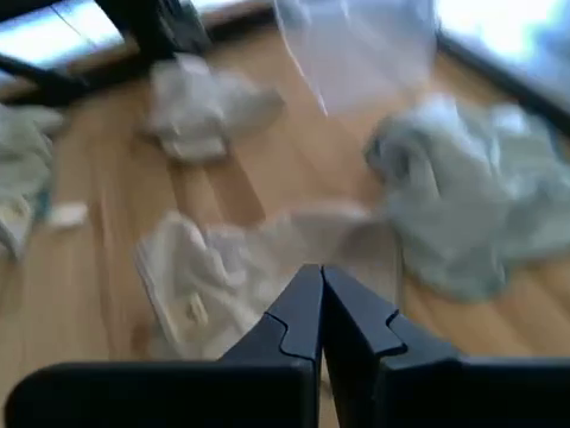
[INFO] depth diff point [450, 75] - point [217, 342] (cm): 20.8
[INFO] depth diff point [181, 39] - point [195, 75] (cm): 10.0
[INFO] depth diff point [77, 98] - point [7, 181] (cm): 15.3
[INFO] point [77, 98] / point [195, 75] distance (cm): 22.5
